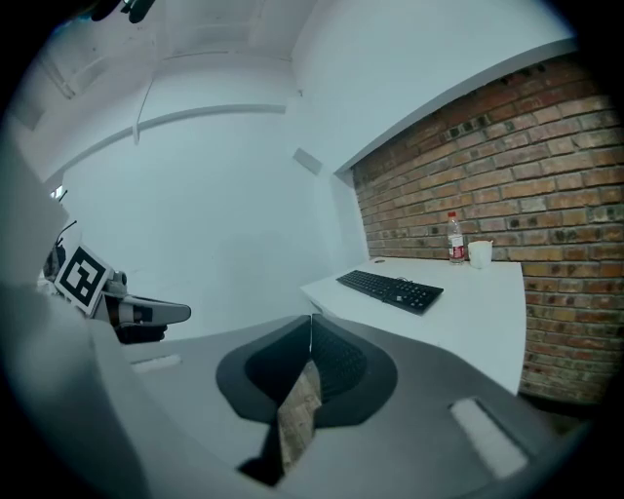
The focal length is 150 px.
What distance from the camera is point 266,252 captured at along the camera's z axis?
941 millimetres

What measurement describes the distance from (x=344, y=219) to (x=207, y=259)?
0.94 metres

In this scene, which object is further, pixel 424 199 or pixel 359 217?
pixel 359 217

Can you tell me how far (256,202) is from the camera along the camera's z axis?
927 millimetres

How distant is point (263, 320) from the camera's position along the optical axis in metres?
0.91

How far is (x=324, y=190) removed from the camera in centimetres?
103.6

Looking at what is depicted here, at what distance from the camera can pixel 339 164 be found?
2.953 feet

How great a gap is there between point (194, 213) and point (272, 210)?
506 mm

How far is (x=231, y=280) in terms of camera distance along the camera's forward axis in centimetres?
85.1

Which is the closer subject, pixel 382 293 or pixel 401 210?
pixel 382 293

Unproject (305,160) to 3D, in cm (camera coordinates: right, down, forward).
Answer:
(-4.1, -63.0, 100.8)

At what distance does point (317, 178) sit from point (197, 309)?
1239mm

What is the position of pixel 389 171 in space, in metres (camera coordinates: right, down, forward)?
(0.454, -0.432, 0.748)

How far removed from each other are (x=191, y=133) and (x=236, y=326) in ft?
4.63

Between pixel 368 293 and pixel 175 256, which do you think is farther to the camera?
pixel 175 256

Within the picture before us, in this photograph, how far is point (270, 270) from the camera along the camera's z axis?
94.6 cm

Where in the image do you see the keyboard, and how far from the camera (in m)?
(390, 288), 0.445 m

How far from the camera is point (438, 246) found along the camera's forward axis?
59.4cm
